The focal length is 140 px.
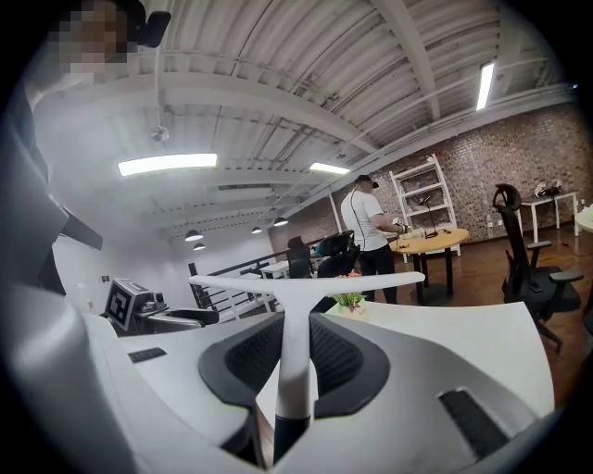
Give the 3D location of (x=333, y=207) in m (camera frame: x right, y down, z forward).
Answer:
(1.125, -0.932, 4.319)

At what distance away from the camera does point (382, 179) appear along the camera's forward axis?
10.360ft

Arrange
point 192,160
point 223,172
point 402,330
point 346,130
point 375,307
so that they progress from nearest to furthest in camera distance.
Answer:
point 402,330
point 375,307
point 192,160
point 346,130
point 223,172

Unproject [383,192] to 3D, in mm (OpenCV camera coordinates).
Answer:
(2225, -1174, 3219)

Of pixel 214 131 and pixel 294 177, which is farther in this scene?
pixel 294 177

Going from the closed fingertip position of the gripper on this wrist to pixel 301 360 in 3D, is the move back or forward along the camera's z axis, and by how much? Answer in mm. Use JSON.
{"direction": "back", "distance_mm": 27}

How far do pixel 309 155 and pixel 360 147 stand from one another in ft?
3.745

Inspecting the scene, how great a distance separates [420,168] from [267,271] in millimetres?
3535

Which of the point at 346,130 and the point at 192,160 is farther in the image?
the point at 346,130

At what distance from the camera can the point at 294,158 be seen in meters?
2.912

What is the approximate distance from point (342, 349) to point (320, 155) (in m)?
3.600

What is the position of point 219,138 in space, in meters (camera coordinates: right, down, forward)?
(-1.177, -1.480, 1.669)

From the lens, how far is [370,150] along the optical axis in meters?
2.588

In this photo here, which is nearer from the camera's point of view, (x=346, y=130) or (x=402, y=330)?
(x=402, y=330)

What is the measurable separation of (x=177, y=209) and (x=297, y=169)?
3589 millimetres

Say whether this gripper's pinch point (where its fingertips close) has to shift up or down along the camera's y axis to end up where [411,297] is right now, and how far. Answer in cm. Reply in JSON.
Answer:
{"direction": "down", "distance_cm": 73.5}

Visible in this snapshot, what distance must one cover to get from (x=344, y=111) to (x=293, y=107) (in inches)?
44.06

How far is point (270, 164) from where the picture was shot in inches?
113.44

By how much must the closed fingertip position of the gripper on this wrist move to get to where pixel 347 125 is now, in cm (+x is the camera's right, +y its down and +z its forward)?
(87.9, -199.9, 186.3)

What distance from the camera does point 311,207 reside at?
4.960 m

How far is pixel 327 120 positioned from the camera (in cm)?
157.7

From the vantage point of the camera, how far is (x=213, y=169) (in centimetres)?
237.9

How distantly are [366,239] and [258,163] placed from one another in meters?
2.604

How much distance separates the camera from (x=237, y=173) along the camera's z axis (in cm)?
265.3

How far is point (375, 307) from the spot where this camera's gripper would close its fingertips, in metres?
0.597

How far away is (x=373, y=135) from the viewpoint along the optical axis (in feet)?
8.206

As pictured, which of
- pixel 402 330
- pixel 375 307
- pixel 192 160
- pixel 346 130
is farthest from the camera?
pixel 346 130
